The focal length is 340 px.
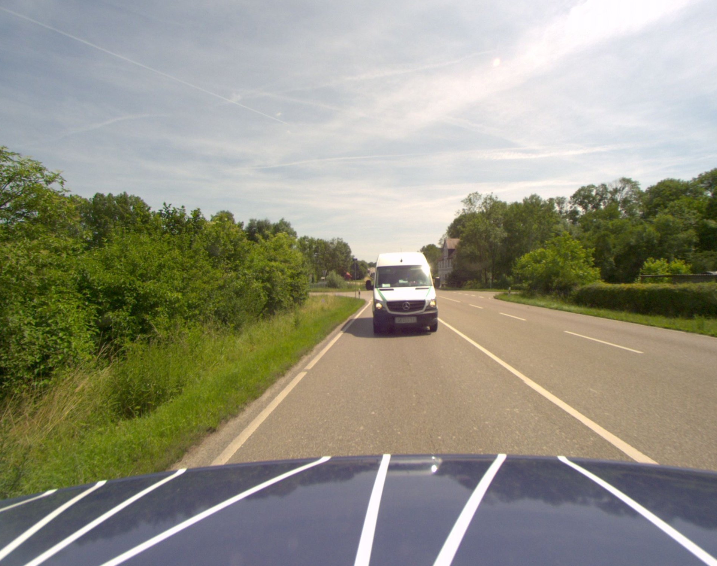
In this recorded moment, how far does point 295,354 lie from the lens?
25.3 feet

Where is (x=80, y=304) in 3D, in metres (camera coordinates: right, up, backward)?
(-5.81, -0.45, -7.75)

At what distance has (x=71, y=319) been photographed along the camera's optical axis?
6.16 metres

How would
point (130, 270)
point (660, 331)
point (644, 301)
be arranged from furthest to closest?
1. point (644, 301)
2. point (660, 331)
3. point (130, 270)

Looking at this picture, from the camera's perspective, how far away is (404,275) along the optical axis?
1247 cm

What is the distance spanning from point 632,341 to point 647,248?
50.9 metres

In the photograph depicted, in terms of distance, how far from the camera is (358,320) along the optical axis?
14.8 metres

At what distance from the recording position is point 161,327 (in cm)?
785

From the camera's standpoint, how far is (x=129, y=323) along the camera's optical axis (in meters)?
7.73

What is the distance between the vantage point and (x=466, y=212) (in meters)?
54.9

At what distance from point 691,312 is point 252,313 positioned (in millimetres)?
17608

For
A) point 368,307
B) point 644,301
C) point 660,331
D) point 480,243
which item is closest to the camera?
point 660,331

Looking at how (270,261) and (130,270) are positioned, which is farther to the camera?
(270,261)

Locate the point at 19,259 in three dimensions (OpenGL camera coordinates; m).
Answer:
(-3.98, 0.28, -4.42)

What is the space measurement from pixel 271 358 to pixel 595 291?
783 inches

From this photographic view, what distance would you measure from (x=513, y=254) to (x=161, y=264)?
50.8m

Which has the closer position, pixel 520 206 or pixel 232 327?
pixel 232 327

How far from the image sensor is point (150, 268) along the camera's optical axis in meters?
9.26

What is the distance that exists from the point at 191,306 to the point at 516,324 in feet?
33.7

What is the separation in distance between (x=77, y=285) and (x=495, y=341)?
9.33 m

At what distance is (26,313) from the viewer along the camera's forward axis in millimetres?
6064

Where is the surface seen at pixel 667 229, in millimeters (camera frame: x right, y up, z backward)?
(43607, 7508, -44334)

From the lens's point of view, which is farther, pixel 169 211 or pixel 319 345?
pixel 169 211
